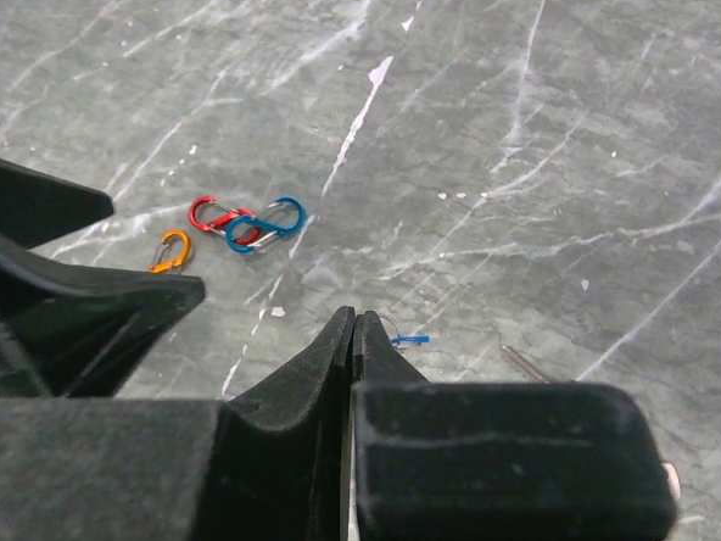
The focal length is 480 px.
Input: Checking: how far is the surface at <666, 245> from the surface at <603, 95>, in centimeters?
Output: 9.2 centimeters
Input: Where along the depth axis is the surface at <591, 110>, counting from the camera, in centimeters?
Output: 26.7 centimeters
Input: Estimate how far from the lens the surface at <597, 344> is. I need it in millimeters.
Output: 250 millimeters
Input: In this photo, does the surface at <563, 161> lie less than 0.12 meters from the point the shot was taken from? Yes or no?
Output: no
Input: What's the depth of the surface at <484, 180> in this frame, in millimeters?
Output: 276 millimeters
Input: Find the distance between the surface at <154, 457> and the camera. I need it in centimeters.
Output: 3.4 centimeters
